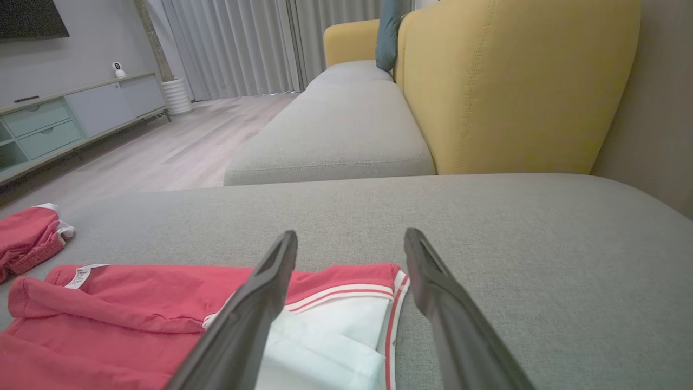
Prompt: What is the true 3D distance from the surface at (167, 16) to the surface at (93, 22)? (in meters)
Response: 1.19 meters.

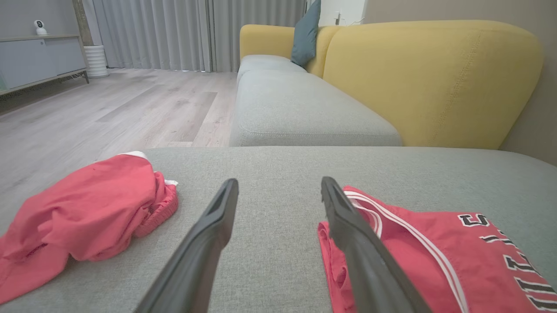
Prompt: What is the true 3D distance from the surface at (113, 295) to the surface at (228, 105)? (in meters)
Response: 1.89 meters.

